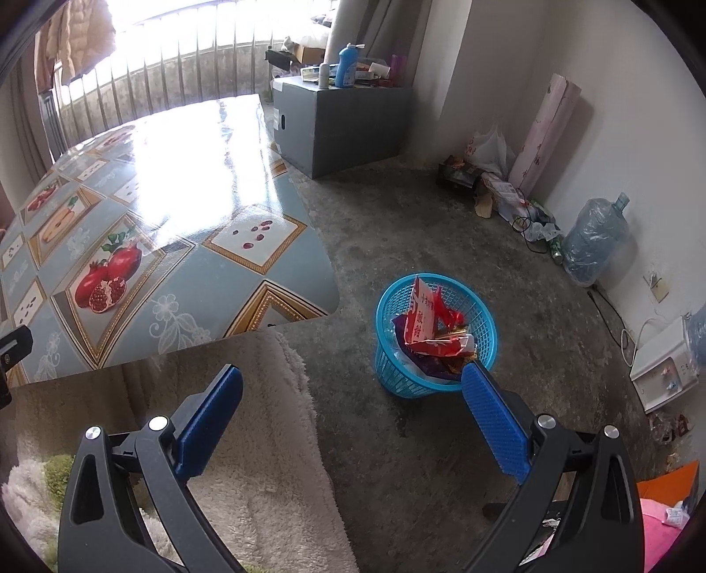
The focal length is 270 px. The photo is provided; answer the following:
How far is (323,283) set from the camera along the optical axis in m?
0.197

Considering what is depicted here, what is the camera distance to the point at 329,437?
1.802 ft

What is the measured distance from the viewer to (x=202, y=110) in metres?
0.412

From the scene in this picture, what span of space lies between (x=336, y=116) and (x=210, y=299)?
1020 millimetres

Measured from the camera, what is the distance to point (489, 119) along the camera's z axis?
3.659 feet

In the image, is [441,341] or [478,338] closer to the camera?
[441,341]

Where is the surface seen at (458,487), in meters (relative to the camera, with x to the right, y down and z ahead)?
(0.260, 0.473, 0.494)

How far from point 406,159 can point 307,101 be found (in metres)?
0.678

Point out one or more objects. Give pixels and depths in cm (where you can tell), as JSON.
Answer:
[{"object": "blue basket", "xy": [388, 366]}, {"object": "big water bottle", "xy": [596, 234]}, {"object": "table", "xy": [199, 287], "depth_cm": 17.7}, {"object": "concrete floor", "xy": [419, 221], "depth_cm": 101.7}]

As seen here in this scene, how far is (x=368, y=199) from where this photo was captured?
41.54 inches

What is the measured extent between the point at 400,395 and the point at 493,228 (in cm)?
88.5

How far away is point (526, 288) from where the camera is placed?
0.891 metres

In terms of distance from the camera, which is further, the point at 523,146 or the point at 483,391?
the point at 523,146

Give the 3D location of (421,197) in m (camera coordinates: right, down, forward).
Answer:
(0.309, -0.413, 1.118)

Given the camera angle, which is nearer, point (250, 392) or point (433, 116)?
point (250, 392)

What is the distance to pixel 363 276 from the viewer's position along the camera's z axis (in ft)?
2.701

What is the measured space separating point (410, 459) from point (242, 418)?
1.627ft

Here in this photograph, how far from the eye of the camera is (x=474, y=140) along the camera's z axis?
118.0cm
